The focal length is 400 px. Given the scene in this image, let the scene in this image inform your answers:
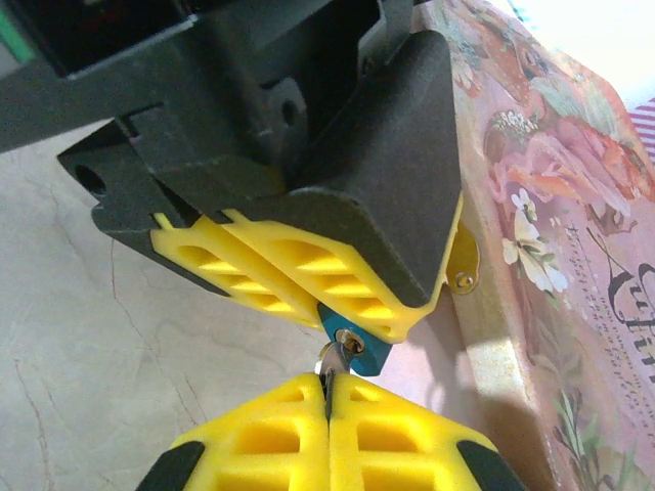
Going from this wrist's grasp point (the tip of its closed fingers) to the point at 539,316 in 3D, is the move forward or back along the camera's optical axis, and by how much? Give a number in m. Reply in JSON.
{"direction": "forward", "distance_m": 0.022}

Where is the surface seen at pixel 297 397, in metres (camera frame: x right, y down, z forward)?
(-0.005, 0.031, 0.081)

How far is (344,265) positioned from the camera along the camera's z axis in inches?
2.65

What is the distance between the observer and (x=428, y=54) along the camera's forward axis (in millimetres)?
76

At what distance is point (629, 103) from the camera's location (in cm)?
42.4

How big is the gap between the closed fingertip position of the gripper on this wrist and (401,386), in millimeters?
102

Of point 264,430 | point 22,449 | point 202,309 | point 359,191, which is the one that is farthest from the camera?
point 202,309

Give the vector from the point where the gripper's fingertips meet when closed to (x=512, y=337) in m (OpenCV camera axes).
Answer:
(0.048, -0.011, 0.012)

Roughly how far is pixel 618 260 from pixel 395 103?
14.1cm

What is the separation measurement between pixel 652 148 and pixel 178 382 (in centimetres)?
51.4

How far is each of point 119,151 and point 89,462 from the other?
10.5 cm

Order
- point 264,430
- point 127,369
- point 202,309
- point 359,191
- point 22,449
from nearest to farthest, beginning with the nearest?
1. point 359,191
2. point 264,430
3. point 22,449
4. point 127,369
5. point 202,309

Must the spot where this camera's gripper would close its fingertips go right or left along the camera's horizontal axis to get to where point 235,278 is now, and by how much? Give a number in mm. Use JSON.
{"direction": "left", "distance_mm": 20}

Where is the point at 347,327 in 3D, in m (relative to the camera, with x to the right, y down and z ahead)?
(0.006, 0.020, 0.097)

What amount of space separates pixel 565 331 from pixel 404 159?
91mm

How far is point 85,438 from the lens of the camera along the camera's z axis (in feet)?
0.388

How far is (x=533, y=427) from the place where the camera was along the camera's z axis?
0.321 ft

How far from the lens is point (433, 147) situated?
0.237 feet

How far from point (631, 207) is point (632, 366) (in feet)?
0.281

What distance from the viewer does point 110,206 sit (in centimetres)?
6.9

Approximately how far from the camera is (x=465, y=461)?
0.058 metres

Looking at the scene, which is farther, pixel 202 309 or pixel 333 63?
pixel 202 309

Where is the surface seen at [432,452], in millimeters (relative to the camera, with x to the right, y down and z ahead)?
(17, 31, 61)

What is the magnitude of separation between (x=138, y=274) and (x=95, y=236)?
0.064 feet

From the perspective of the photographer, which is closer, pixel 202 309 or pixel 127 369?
pixel 127 369

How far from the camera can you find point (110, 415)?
12.3 centimetres
